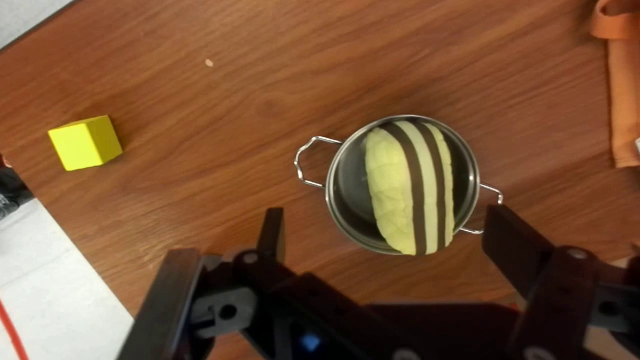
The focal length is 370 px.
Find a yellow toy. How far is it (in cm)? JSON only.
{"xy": [85, 141], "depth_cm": 25.1}
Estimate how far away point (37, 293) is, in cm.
140.7
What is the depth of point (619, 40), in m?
0.226
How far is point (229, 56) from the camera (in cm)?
25.1
